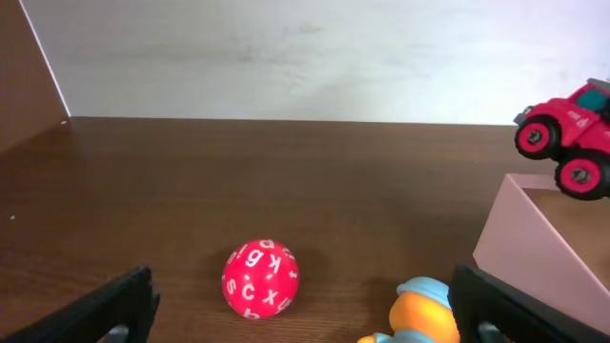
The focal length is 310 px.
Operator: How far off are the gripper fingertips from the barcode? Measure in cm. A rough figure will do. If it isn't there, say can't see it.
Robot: can't see it
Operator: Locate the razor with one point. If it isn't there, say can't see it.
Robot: can't see it
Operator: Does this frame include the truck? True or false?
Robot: True.
